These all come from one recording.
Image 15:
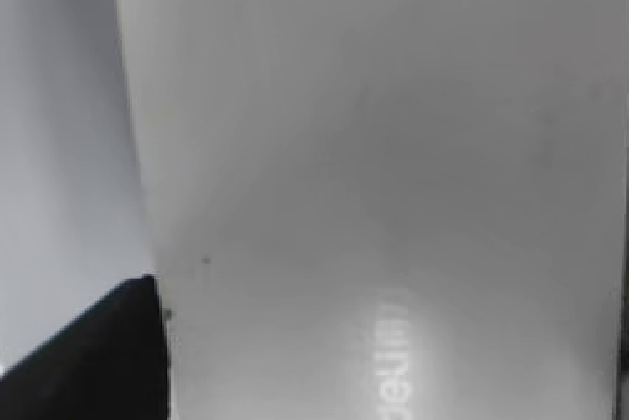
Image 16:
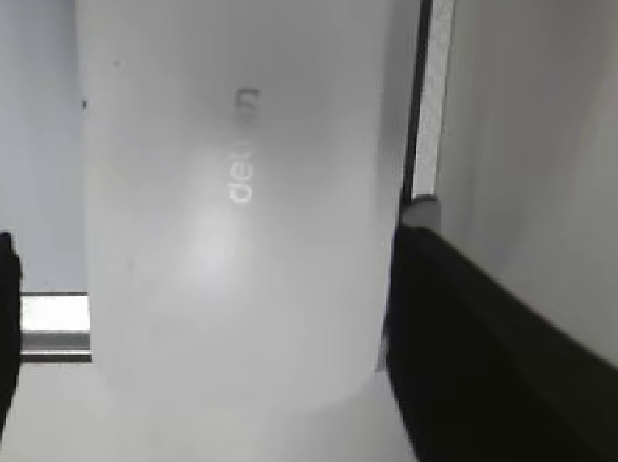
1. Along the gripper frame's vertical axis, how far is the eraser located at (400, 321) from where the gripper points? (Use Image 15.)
Up: 0.5 centimetres.
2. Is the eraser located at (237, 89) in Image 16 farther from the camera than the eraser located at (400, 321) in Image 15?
Yes.
